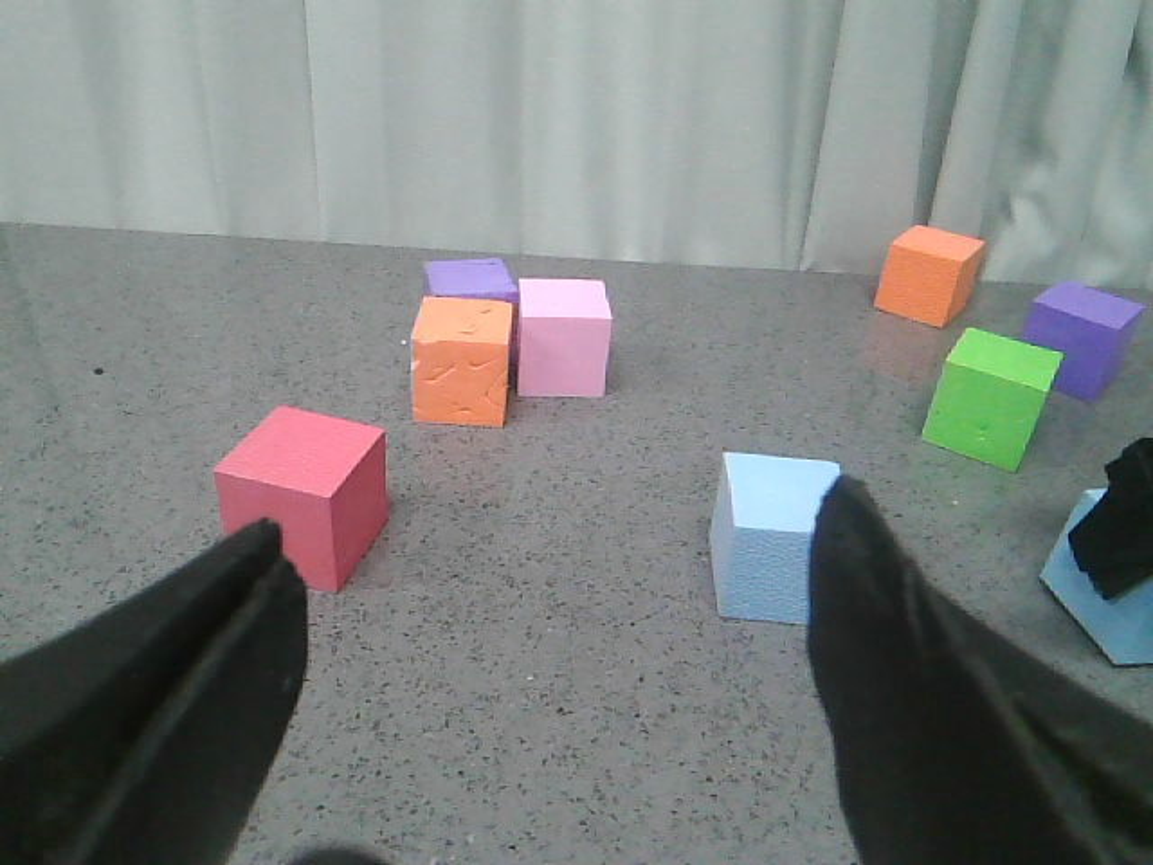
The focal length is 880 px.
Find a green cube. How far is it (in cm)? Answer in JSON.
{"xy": [995, 382], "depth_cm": 54.7}
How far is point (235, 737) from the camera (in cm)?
8.9
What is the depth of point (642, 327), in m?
0.709
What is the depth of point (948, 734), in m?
0.081
